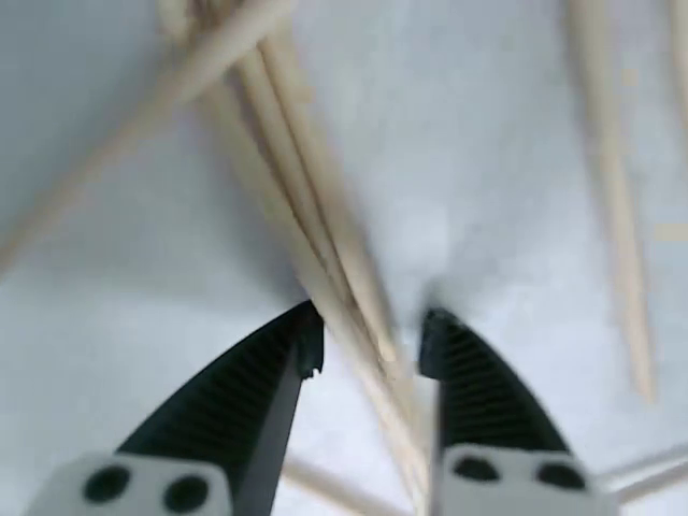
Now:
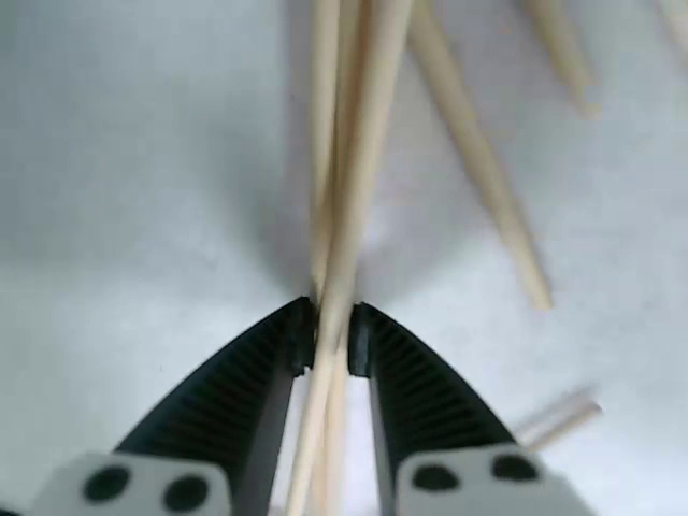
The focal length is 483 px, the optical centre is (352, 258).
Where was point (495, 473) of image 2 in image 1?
on the gripper
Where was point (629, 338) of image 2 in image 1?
out of view
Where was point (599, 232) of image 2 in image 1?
out of view
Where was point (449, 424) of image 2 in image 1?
on the gripper
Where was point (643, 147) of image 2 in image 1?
out of view
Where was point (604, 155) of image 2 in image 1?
out of view
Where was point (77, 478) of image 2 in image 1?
on the gripper
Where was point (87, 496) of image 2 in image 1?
on the gripper
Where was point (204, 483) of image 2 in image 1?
on the gripper
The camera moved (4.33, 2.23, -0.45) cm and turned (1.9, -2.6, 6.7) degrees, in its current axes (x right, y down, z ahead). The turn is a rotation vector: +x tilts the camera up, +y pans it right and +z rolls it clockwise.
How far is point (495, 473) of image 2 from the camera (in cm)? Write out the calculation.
Same point in image 1: it moves with the camera, so can't triangulate
Estimated depth ≈ 7.5 cm
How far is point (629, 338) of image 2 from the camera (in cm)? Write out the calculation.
Same point in image 1: out of view, so can't triangulate
Estimated depth ≈ 12.7 cm
